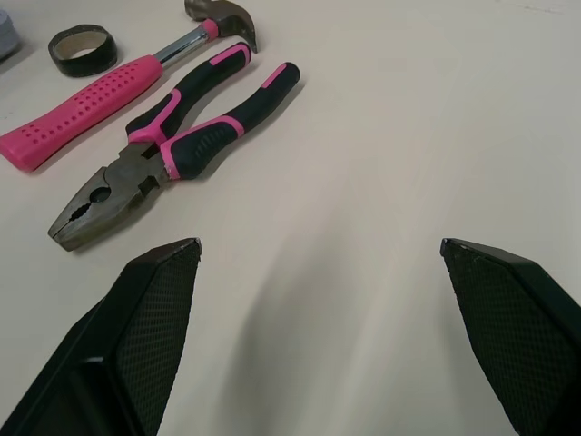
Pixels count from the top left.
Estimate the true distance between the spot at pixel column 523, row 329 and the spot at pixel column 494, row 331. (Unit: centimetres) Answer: About 1.0 cm, straight-line.
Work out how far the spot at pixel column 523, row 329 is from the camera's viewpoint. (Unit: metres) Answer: Maybe 0.067 m.
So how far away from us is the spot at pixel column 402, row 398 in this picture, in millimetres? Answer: Around 111 mm.
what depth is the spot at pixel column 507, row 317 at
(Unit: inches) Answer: 2.8 in from the camera.
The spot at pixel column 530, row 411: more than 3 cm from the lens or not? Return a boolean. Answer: true
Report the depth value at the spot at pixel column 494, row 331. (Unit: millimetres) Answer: Approximately 77 mm.
